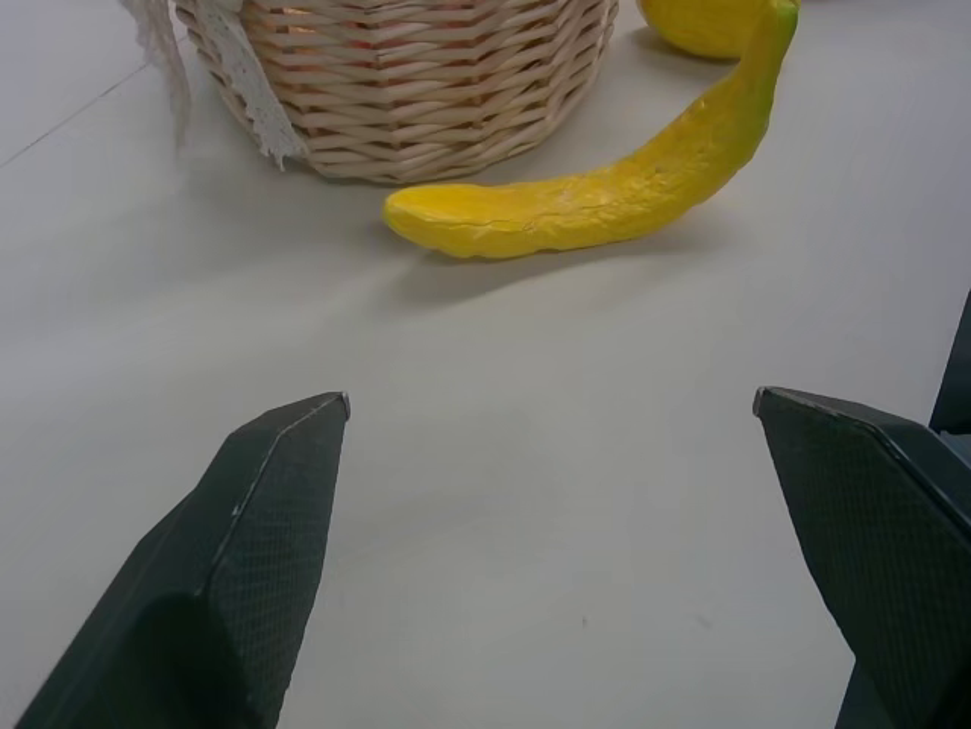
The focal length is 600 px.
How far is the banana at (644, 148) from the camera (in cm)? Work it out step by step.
True span ≈ 13.2 cm
Edges: (443, 254), (778, 79)
Apparent span = √((778 − 443)² + (254 − 79)²) = 378 px
Depth = focal length × true span ÷ apparent span = 600 × 13.2 ÷ 378 = 21.0 cm
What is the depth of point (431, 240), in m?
0.222
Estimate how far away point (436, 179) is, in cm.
26.7
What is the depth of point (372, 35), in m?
0.207
